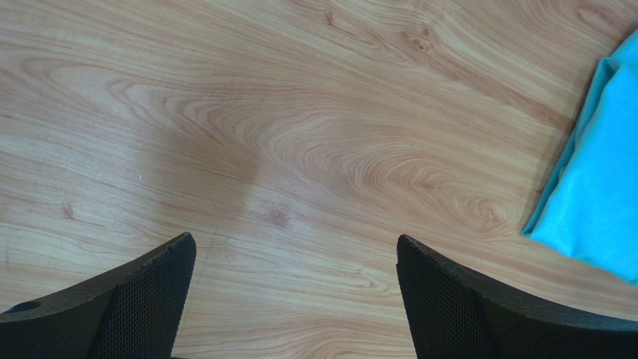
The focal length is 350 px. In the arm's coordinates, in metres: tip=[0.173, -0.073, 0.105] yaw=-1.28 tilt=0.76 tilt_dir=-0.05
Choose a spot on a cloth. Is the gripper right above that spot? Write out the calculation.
Cloth: pixel (584, 220)
Going straight down, the gripper lands at: (251, 202)
Gap right in the image ≈ 0.319 m
Gap up in the image ≈ -0.031 m
Image right, in the arm's axes = (cos(yaw), sin(yaw)) = (cos(-1.28), sin(-1.28)) = (0.287, -0.958)
Image up, in the arm's axes = (-sin(yaw), cos(yaw)) = (0.958, 0.287)
Move = gap right · image right + gap up · image up = 0.319 · (0.287, -0.958) + (-0.031) · (0.958, 0.287) = (0.062, -0.314) m
Goal = tip + move = (0.173, -0.073) + (0.062, -0.314) = (0.235, -0.387) m
Distance to move = √(0.062² + (-0.314)²) = 0.320 m
Lined up (within 0.02 m)? 0.320 ≥ 0.02, so no
